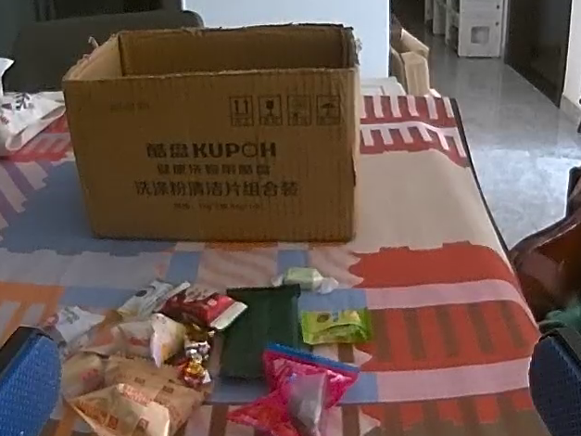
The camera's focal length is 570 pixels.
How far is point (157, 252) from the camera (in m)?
0.465
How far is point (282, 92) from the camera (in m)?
0.413
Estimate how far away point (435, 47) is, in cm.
394.3
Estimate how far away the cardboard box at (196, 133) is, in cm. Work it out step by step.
Real size ≈ 22.8 cm
Edges: (71, 133), (359, 133)
Apparent size = 359 − 71 = 288 px
Depth = focal length × real size / apparent size = 570 × 22.8 / 288 = 45.1 cm
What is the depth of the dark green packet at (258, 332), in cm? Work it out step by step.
Real size ≈ 5.0 cm
Edges: (223, 332), (298, 332)
Apparent size = 298 − 223 = 75 px
Depth = focal length × real size / apparent size = 570 × 5.0 / 75 = 38.0 cm
